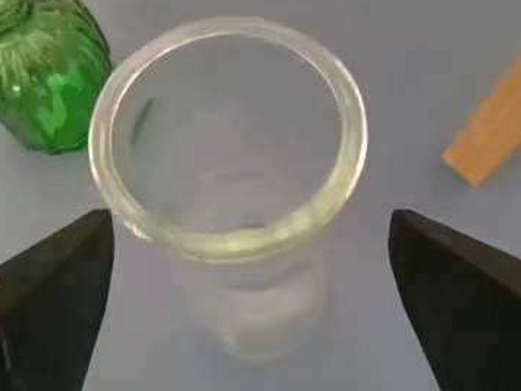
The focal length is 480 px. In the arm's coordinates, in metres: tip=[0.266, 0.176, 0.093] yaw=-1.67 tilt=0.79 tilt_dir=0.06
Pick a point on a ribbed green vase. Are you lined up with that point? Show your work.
Ribbed green vase: pixel (34, 44)
Going straight down, the gripper lands at: (278, 290)
Gap right in the image ≈ -0.098 m
Gap up in the image ≈ 0.096 m
Image right, in the arm's axes = (cos(yaw), sin(yaw)) = (cos(-1.67), sin(-1.67)) = (-0.099, -0.995)
Image up, in the arm's axes = (-sin(yaw), cos(yaw)) = (0.995, -0.099)
Move = gap right × image right + gap up × image up = -0.098 × (-0.099, -0.995) + 0.096 × (0.995, -0.099) = (0.105, 0.088) m
New position = tip + move = (0.266, 0.176) + (0.105, 0.088) = (0.371, 0.264) m
Distance to move = √(0.105² + 0.088²) = 0.137 m
Lined up (within 0.02 m)? 0.137 ≥ 0.02, so no
